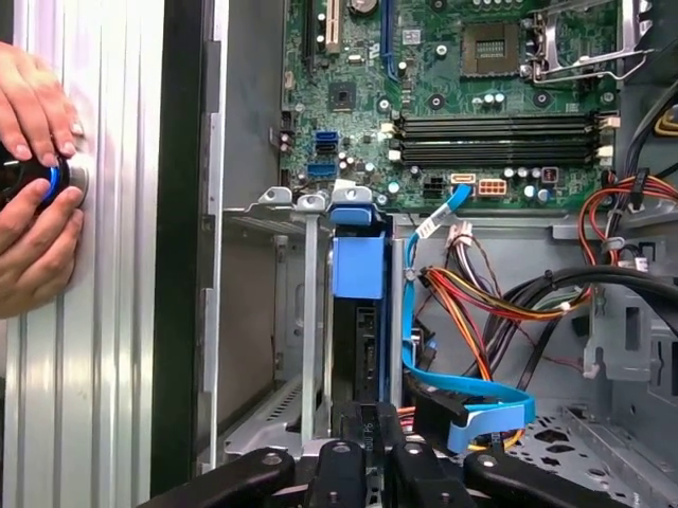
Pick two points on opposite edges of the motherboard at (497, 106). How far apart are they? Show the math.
True size ≈ 24.6 cm
Edge pixels: (283, 106), (617, 106)
Size in pixels = 617 − 283 = 334 px
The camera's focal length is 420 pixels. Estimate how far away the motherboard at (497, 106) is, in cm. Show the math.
Distance from the camera = focal length × true size / size in pixels = 420 × 24.6 / 334 = 30.9 cm
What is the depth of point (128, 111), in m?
0.38
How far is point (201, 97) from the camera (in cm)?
18.0
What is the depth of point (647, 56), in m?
0.27
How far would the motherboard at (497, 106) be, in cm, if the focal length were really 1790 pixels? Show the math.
Distance from the camera = focal length × true size / size in pixels = 1790 × 24.6 / 334 = 131.8 cm
